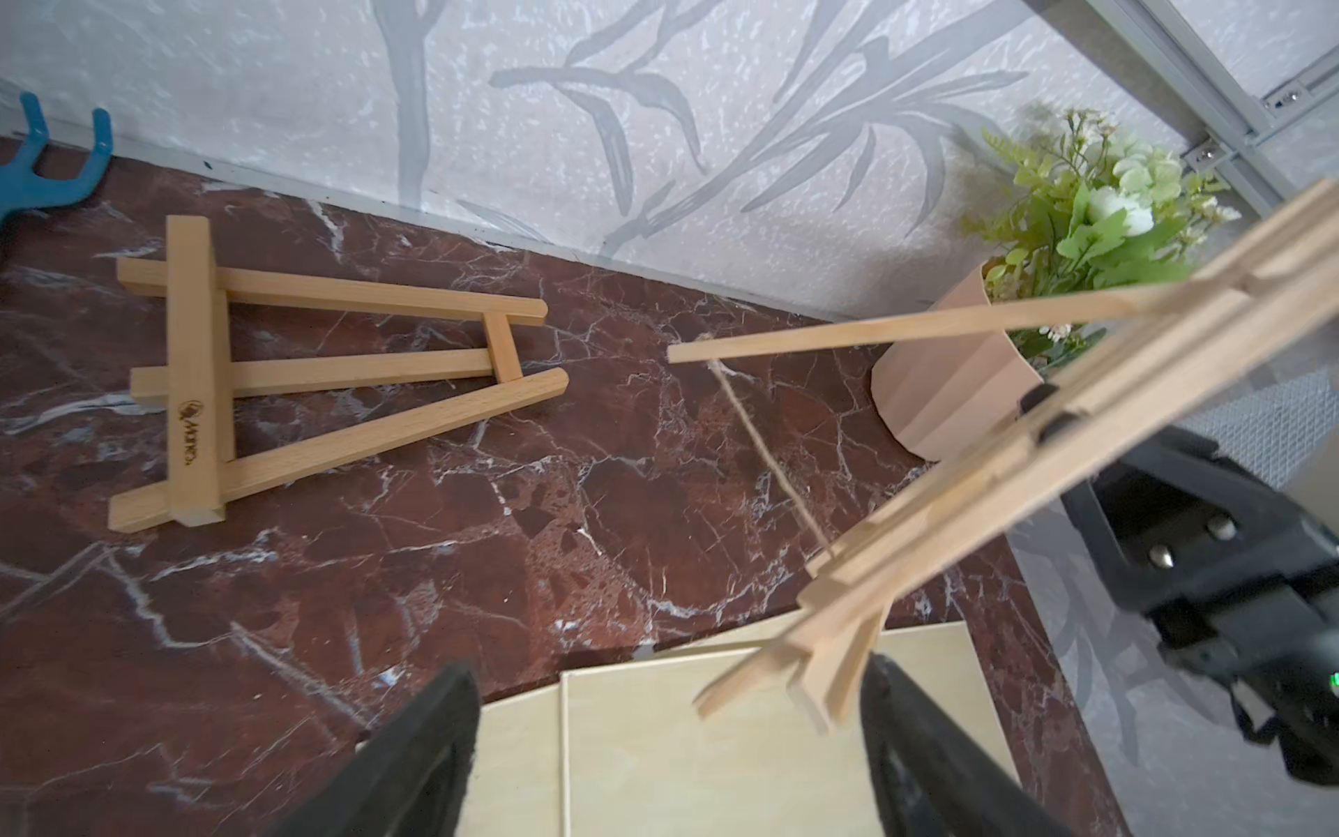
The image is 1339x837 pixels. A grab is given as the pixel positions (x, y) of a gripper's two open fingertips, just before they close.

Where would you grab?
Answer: [[357, 339], [374, 415]]

